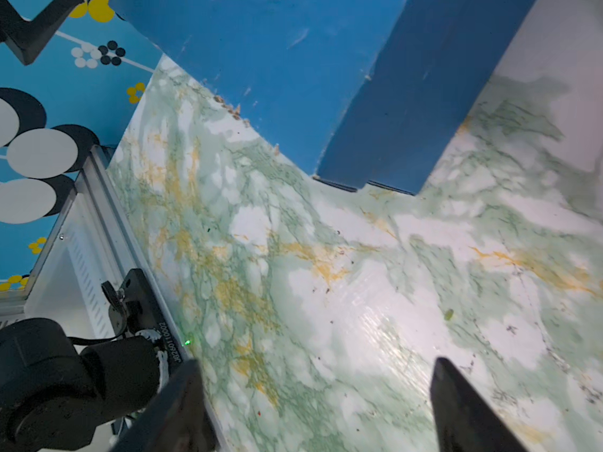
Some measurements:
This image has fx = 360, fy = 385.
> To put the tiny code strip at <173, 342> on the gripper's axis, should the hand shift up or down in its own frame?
down
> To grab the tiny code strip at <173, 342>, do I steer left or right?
left
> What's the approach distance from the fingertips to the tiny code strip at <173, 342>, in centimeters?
18.4
